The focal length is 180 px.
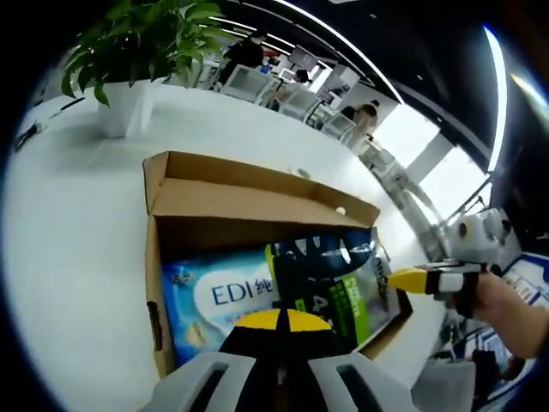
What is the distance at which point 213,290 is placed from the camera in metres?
0.15

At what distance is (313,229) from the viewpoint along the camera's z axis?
207 millimetres

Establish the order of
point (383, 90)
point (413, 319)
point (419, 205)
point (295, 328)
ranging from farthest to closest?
point (383, 90) > point (419, 205) > point (413, 319) > point (295, 328)

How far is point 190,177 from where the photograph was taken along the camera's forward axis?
241mm

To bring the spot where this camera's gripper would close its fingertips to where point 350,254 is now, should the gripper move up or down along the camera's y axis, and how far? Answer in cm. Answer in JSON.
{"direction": "up", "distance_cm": 2.1}

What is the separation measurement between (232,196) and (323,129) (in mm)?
3096

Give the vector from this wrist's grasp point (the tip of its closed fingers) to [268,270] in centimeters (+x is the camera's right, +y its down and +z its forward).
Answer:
(-1.3, -0.4, 5.6)

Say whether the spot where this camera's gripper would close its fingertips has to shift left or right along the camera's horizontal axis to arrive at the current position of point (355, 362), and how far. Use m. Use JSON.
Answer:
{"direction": "right", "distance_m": 0.029}

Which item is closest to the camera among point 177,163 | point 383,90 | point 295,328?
point 295,328

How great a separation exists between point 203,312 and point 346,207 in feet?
0.94

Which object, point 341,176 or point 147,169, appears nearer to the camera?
point 147,169

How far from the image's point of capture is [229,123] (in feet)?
1.55

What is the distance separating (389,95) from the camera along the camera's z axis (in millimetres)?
3686

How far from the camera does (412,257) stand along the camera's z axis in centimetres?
55.5

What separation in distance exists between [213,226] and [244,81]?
6.526 ft

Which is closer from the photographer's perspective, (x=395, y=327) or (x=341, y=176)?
(x=395, y=327)

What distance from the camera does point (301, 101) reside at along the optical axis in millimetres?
2083

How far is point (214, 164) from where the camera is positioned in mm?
253

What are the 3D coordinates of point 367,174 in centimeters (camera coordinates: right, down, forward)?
(47.2, -28.4, 91.7)

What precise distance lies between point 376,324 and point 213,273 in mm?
178

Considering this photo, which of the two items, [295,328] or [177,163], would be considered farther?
[177,163]

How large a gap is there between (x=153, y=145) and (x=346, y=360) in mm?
407

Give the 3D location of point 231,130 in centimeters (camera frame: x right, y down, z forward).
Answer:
(-14.8, -26.8, 44.7)

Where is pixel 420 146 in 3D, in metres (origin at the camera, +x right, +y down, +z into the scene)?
(3.481, -2.003, 3.308)

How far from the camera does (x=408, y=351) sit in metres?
0.26

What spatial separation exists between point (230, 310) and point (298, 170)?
412mm

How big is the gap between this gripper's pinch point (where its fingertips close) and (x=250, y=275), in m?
0.06
